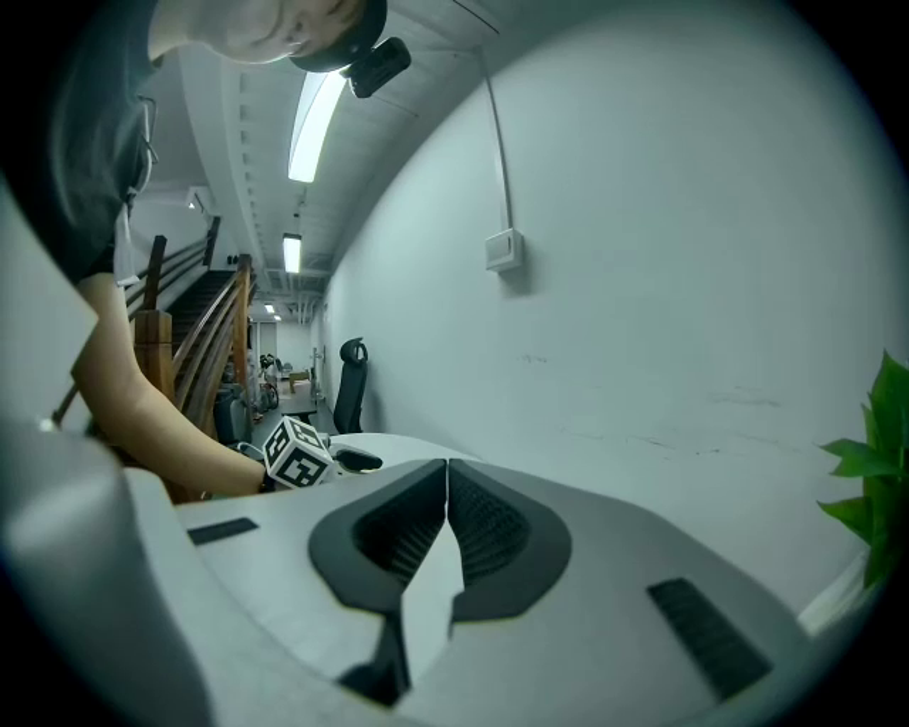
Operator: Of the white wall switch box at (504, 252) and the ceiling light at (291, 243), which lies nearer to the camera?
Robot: the white wall switch box
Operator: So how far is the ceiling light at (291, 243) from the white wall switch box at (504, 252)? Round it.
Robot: 254 cm
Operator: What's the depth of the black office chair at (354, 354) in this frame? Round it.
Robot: 122 cm
